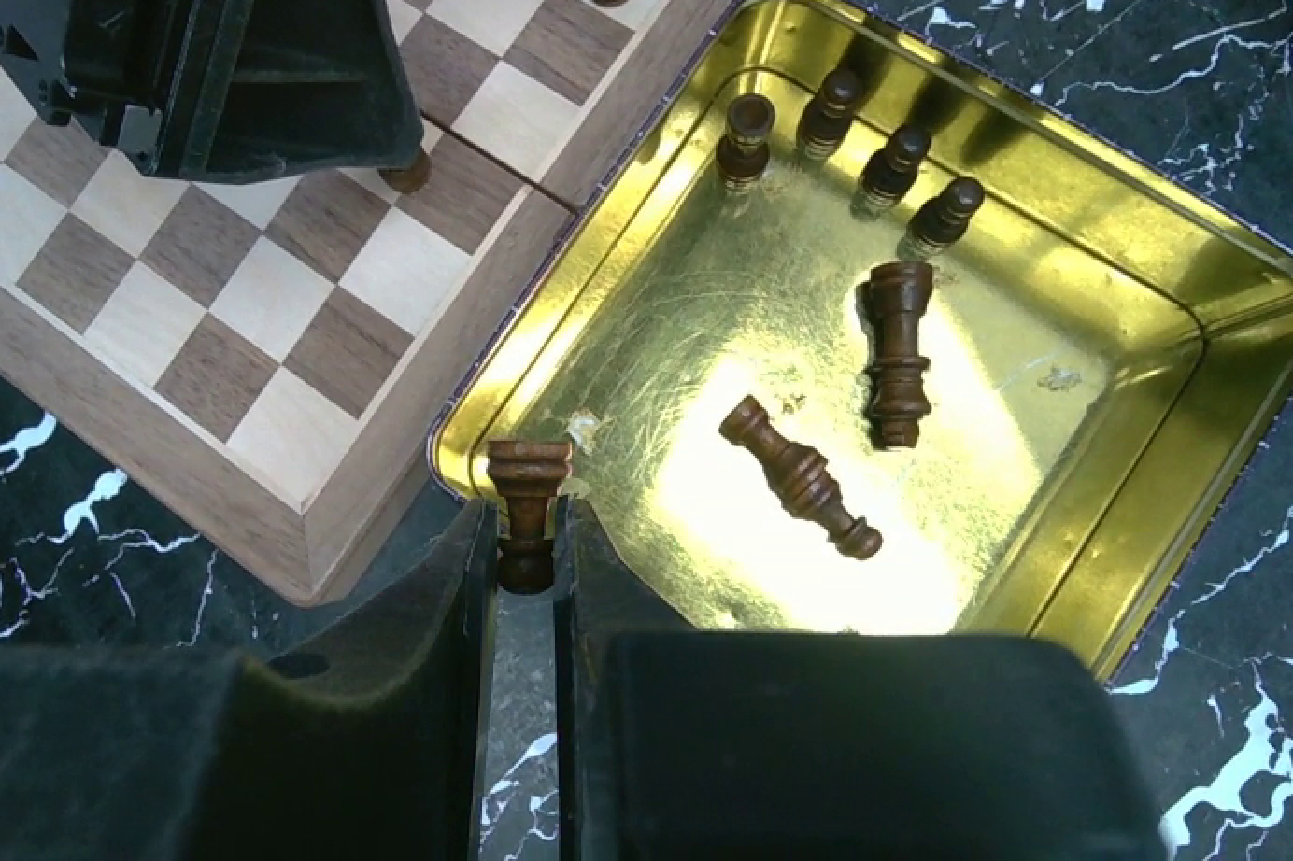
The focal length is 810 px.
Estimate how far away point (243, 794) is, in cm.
3.8
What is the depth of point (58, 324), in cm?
25.7
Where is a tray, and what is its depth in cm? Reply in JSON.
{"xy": [1125, 324], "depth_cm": 24.3}
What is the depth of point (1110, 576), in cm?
21.0
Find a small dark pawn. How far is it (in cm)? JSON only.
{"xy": [834, 103], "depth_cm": 23.8}
